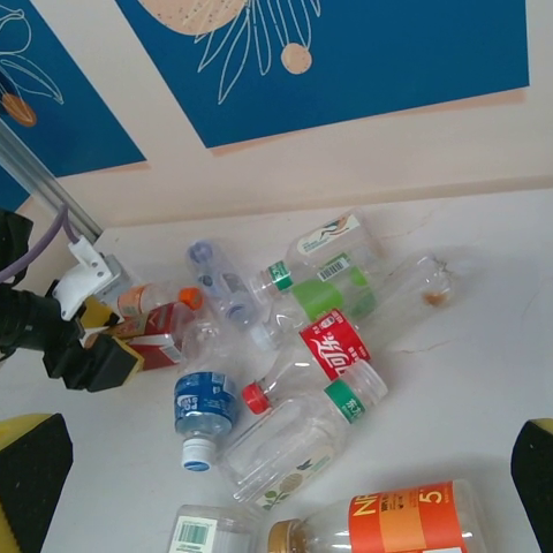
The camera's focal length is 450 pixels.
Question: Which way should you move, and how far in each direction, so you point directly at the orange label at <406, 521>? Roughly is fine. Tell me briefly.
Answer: You'd go 8 cm right and 21 cm down.

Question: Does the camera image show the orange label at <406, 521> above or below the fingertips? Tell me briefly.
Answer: The orange label at <406, 521> appears below the fingertips in the camera image.

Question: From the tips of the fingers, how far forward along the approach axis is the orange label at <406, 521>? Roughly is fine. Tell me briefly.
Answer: Roughly 13 cm ahead of the tips.

